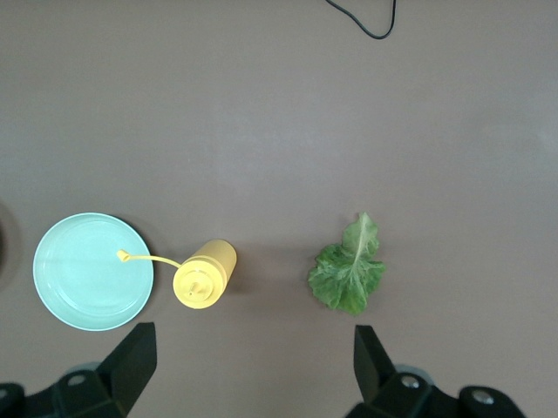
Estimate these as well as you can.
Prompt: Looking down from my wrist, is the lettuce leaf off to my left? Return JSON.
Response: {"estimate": false}

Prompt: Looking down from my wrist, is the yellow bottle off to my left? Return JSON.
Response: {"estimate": true}

